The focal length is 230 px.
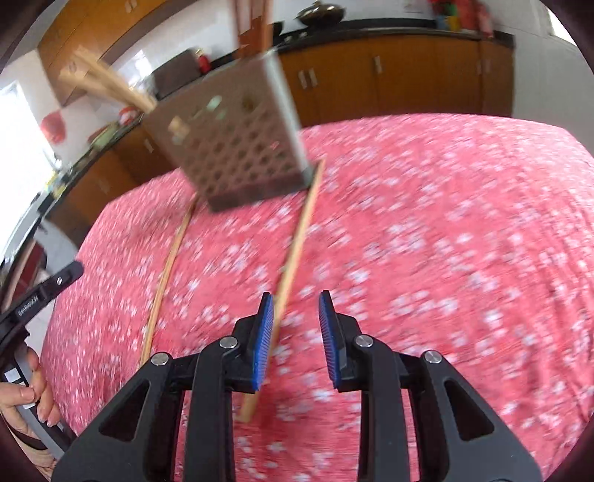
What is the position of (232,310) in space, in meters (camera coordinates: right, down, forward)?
(-0.051, 0.055, 0.171)

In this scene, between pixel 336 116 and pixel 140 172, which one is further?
pixel 140 172

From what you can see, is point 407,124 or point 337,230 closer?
point 337,230

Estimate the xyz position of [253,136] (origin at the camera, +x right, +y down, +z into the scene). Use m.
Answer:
(-0.039, -0.095, 0.192)

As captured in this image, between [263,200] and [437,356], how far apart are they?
0.222 metres

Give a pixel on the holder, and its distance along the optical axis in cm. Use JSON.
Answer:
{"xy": [229, 144], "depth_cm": 19.5}

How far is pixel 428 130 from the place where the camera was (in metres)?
0.257

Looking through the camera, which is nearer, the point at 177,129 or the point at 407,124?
the point at 177,129

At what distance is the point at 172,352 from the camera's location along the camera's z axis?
159 millimetres

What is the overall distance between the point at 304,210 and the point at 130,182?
192.8 cm

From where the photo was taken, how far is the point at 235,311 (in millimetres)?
169

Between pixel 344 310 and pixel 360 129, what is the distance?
0.263 meters

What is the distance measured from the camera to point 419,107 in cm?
111.8

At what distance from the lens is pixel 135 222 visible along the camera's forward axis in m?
0.333

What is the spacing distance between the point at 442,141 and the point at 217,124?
0.268 metres

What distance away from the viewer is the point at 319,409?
109 millimetres

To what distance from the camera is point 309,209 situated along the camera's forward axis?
21.2 cm

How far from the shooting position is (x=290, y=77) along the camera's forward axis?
3.410ft
